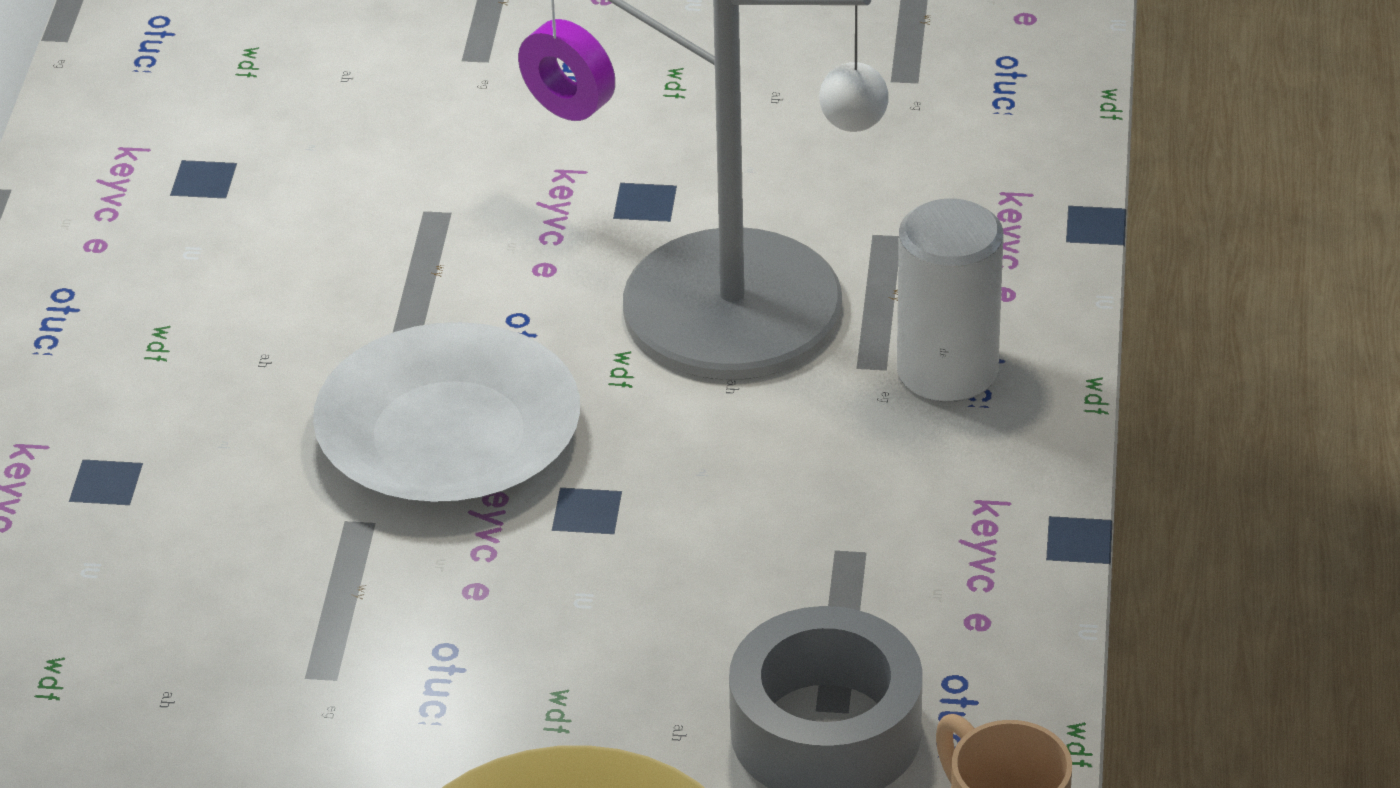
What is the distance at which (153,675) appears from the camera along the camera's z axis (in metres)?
2.376

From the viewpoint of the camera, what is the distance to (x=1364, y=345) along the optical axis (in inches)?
156.22

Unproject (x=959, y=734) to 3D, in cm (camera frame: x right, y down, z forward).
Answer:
(14.7, 19.3, 223.4)

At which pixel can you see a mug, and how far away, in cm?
(1002,755), 223.9 cm

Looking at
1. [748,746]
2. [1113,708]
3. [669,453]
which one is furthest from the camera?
[1113,708]

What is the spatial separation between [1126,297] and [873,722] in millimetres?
1818

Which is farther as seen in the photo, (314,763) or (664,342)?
(664,342)

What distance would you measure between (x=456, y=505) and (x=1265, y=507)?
1.489m

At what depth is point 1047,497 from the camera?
8.120 ft

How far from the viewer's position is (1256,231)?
4106 mm

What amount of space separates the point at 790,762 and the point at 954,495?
0.907 feet

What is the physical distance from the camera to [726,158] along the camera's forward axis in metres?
2.521

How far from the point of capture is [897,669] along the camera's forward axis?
2299 mm

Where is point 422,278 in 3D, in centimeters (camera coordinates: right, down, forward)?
(-18.6, -7.8, 264.8)

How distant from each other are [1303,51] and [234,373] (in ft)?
6.684

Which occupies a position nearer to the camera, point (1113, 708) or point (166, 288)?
point (166, 288)

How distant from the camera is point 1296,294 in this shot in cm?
402.9

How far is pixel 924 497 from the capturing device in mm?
2477
